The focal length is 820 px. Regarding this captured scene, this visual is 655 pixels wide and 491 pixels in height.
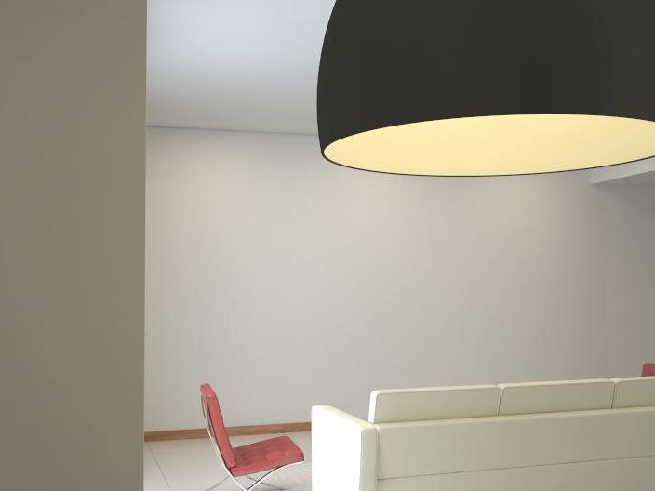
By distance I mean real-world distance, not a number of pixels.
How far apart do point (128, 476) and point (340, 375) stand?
251 inches

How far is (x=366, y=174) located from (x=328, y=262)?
1078mm

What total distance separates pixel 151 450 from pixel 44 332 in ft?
18.3

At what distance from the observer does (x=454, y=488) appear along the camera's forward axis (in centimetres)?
469

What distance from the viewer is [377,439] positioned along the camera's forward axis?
4491mm

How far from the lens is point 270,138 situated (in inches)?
348

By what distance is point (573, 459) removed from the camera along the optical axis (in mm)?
4897

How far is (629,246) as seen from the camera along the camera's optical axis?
10.1m

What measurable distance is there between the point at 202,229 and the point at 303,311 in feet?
4.57

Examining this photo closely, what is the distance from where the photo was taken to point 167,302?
8.43 m

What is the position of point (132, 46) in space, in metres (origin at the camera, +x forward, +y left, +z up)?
(2.71, 0.64, 0.65)

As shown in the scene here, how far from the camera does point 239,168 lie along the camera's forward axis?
28.7 feet

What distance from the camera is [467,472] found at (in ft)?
15.4

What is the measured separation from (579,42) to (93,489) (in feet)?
6.99

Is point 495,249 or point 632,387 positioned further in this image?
point 495,249

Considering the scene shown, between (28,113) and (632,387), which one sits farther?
(632,387)

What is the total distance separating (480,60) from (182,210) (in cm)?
766

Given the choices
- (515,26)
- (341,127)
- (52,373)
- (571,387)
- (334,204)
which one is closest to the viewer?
(515,26)

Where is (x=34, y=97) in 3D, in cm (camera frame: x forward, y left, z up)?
(261, 92, 47)

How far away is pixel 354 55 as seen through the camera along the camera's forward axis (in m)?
1.18

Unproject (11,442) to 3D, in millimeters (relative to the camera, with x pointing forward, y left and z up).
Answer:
(2534, 960, -598)

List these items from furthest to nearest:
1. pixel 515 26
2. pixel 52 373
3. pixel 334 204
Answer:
pixel 334 204, pixel 52 373, pixel 515 26
